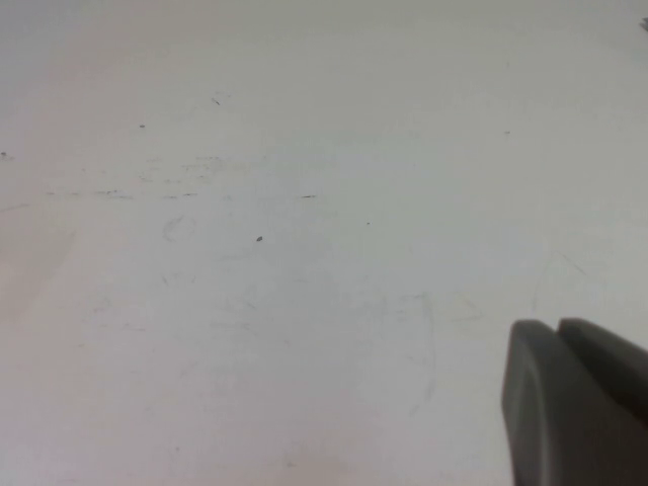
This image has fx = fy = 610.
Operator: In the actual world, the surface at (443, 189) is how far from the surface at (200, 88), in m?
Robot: 0.273 m
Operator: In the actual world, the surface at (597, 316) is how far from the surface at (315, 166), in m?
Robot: 0.224 m
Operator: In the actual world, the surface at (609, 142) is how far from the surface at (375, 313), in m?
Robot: 0.234 m
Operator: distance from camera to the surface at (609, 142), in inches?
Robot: 17.4 in
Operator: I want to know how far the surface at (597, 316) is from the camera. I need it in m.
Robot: 0.320 m
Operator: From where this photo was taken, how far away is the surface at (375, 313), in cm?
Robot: 33.7 cm
